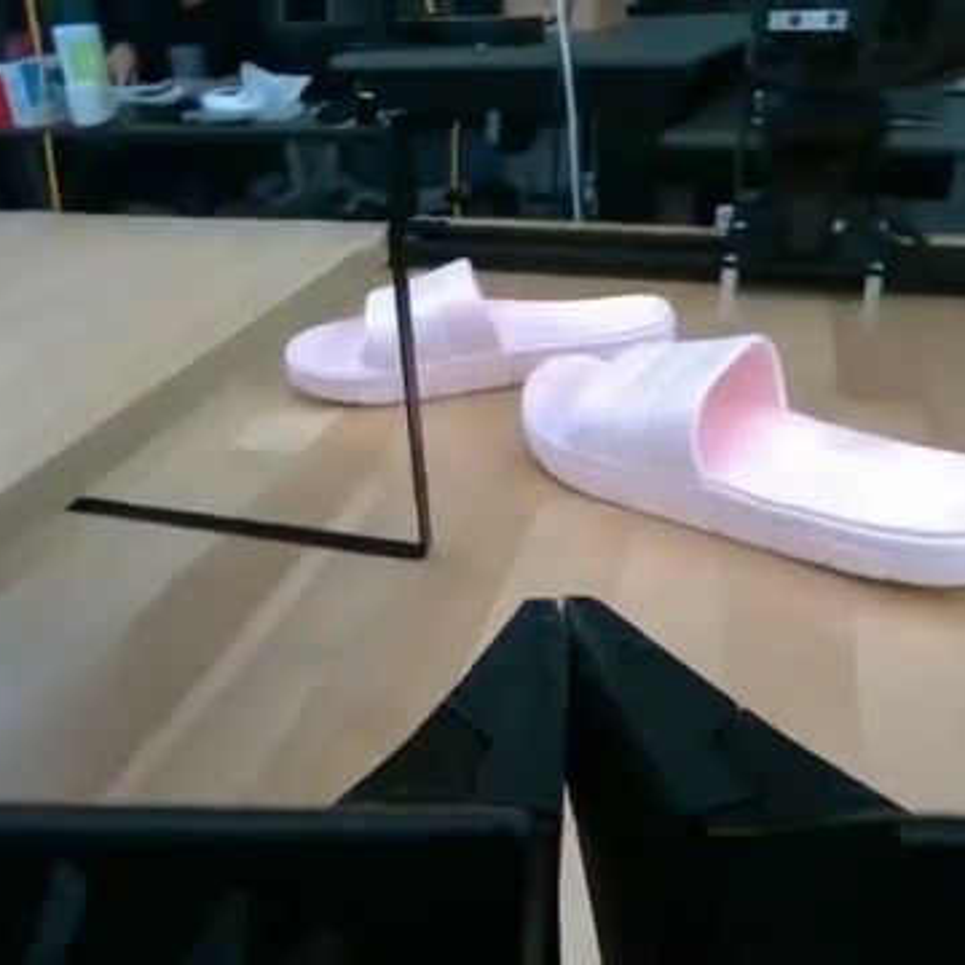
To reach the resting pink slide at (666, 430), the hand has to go right.
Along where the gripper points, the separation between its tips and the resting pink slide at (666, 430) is 10.8 inches.
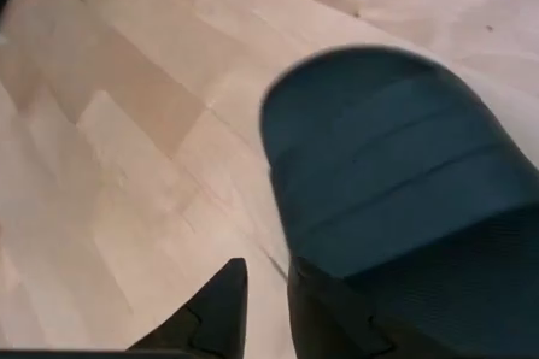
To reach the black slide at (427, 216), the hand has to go right.
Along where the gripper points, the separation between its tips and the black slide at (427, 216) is 0.9 inches.
